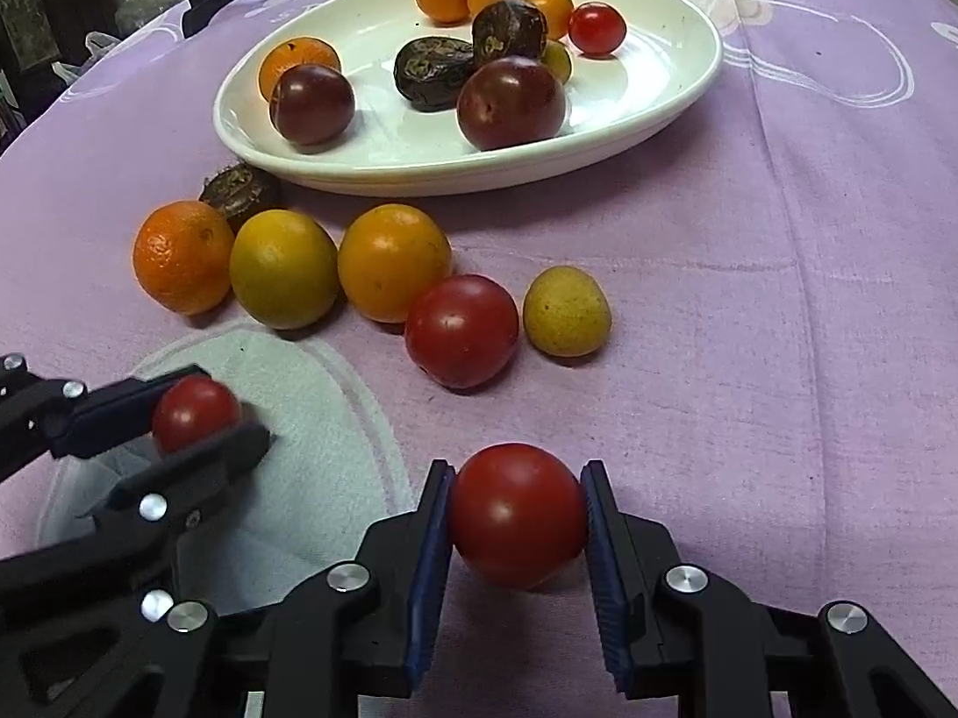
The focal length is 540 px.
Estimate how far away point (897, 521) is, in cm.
11.8
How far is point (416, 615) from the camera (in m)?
0.073
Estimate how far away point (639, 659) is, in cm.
6.4
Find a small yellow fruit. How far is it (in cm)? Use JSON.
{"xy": [567, 315], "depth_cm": 14.8}
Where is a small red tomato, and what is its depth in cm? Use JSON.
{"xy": [201, 406], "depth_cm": 13.6}
